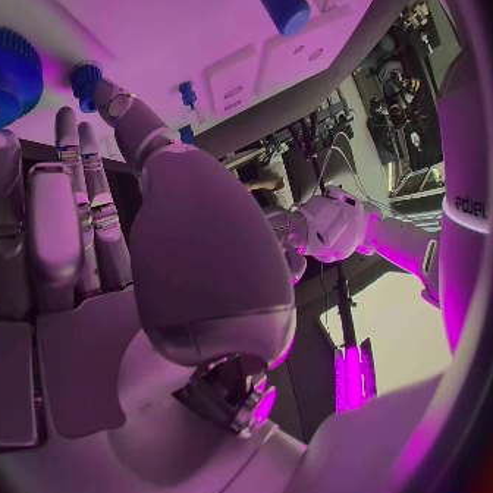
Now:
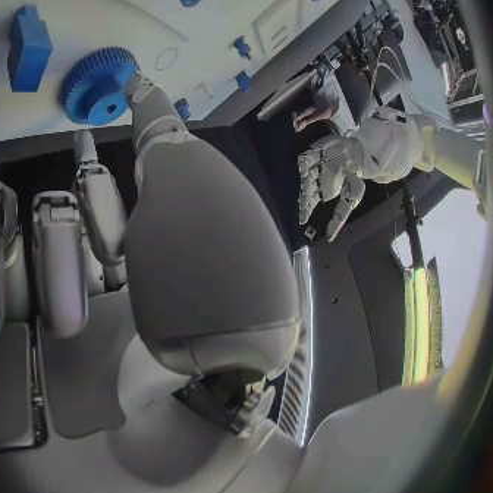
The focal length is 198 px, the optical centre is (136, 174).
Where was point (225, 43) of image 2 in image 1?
[168, 83]
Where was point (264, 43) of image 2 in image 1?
[216, 99]
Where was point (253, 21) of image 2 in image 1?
[204, 67]
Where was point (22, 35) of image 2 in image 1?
moved
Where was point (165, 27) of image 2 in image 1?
[80, 25]
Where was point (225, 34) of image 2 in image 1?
[167, 70]
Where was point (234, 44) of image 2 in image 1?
[178, 88]
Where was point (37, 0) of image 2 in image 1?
out of view
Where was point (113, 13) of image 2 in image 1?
out of view
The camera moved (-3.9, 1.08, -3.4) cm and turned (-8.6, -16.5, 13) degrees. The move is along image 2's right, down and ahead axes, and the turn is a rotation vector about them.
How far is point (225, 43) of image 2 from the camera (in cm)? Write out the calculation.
In image 1: (168, 83)
Lens distortion: too large to triangulate
Depth ~ 17.6 cm
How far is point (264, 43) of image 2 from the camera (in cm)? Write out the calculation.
In image 1: (216, 99)
Lens distortion: too large to triangulate
Depth ~ 19.4 cm
